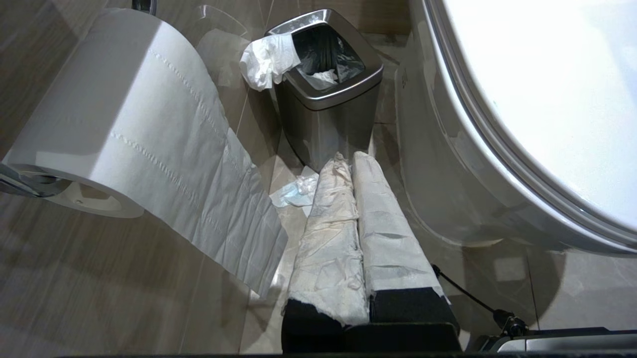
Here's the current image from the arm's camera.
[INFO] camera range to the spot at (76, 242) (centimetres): 23.6
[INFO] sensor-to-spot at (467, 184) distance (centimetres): 47.0
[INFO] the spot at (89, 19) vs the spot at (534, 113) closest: spot at (89, 19)
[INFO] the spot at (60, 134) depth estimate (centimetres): 13.8
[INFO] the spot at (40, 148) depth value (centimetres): 13.5
